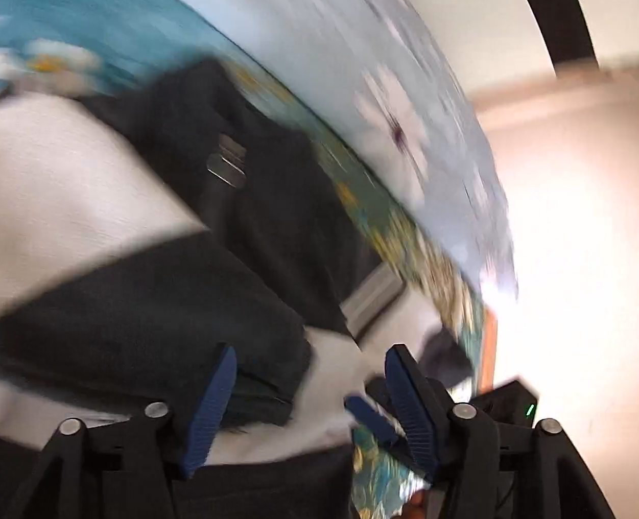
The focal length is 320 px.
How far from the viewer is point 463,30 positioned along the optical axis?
98.3 cm

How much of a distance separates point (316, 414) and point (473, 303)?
60.5cm

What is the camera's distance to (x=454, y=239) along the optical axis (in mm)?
583

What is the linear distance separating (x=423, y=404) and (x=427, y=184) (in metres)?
0.492

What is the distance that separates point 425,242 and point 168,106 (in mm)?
460

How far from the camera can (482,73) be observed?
3.721ft

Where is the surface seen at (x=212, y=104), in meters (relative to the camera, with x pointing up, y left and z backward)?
(0.136, 0.092, -0.241)

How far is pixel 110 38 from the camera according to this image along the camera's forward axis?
0.191 m

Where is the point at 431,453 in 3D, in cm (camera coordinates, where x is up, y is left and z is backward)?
(-5.3, -3.2, -7.1)

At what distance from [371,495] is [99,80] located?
21.29 inches

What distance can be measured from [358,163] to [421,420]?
372 mm

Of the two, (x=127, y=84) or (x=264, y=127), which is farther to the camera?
(x=264, y=127)

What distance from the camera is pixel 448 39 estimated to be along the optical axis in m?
1.042

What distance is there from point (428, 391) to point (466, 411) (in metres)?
0.015

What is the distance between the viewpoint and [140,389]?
5.99 inches

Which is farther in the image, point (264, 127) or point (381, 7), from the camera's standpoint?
point (381, 7)

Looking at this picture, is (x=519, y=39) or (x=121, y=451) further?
(x=519, y=39)

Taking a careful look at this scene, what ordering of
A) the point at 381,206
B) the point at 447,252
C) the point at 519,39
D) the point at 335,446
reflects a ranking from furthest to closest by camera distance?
the point at 519,39
the point at 447,252
the point at 381,206
the point at 335,446

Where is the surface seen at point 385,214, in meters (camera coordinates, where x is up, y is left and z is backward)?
(0.065, -0.097, -0.454)

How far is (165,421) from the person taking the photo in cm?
7.2

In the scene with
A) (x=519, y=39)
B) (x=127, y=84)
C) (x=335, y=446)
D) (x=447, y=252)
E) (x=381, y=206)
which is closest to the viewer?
(x=127, y=84)

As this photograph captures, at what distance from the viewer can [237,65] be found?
289mm

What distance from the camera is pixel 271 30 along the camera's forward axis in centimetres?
30.1
